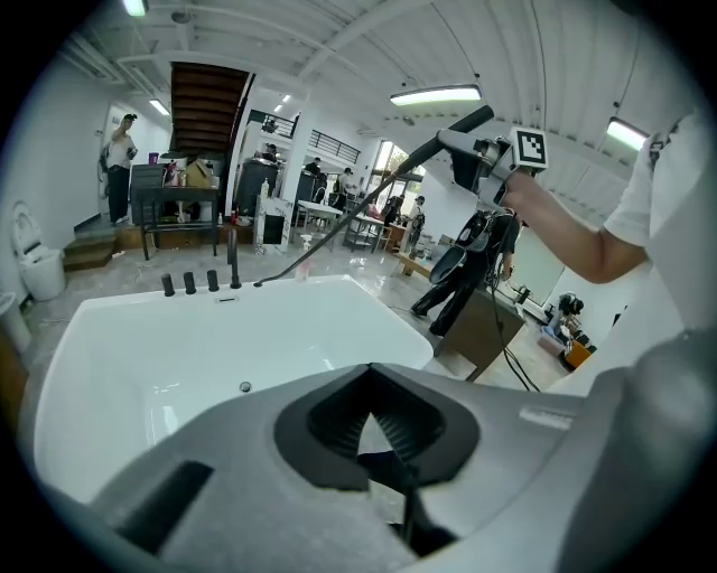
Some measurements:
Between the spot at (x=308, y=319) and the spot at (x=436, y=315), the object deeper in the scene is the spot at (x=436, y=315).
The spot at (x=316, y=129) is at a depth of 5615 mm.
The camera sees the spot at (x=286, y=328) at a depth of 871 mm.
